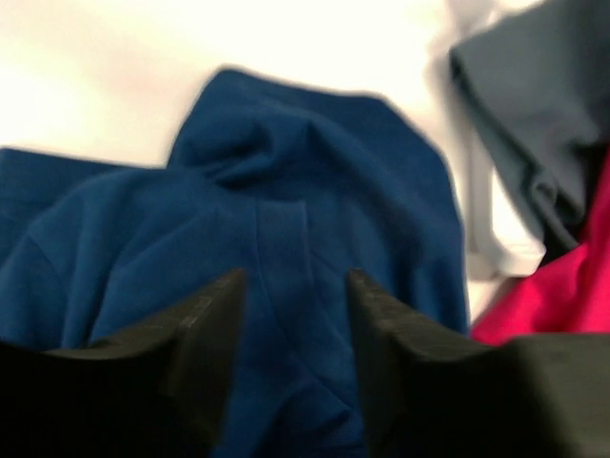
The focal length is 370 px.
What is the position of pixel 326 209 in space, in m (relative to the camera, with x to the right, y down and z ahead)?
(0.009, -0.012, 0.183)

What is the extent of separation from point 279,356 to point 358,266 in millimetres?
58

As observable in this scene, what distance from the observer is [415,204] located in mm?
180

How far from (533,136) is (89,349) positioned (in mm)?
236

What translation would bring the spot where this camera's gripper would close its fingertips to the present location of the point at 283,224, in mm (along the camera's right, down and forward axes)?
(-5, -20, 15)

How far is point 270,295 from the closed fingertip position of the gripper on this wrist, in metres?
0.018

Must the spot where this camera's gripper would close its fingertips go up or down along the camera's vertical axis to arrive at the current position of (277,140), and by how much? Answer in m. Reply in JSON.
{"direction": "up", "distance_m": 0.058}

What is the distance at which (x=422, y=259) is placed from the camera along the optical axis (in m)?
0.188

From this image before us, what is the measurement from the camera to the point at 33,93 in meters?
0.182

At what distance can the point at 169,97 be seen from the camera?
19.6 centimetres

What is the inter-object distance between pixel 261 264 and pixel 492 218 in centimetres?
14.0

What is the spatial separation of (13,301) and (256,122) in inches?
4.93

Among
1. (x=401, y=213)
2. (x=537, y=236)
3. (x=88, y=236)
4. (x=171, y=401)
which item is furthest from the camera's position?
(x=537, y=236)

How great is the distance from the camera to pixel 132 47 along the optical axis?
0.636ft

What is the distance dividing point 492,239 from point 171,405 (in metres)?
0.197

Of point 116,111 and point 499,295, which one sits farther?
point 499,295

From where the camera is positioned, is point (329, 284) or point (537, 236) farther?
point (537, 236)

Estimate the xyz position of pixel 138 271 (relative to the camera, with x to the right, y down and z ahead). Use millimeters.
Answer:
(-66, 14, 144)

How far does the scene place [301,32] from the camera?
215 mm

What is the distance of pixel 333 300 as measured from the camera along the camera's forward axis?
17.0cm

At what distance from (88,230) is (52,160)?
5.4 cm

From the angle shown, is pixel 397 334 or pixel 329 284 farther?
pixel 329 284

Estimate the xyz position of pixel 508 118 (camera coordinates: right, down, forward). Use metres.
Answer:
(0.115, -0.066, 0.212)

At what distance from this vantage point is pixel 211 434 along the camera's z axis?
0.102 meters

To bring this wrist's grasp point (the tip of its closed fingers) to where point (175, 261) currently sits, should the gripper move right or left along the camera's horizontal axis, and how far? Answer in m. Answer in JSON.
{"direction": "left", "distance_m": 0.047}

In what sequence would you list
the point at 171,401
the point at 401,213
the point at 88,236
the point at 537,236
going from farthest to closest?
the point at 537,236 → the point at 401,213 → the point at 88,236 → the point at 171,401

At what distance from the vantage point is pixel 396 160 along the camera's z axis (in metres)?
0.206
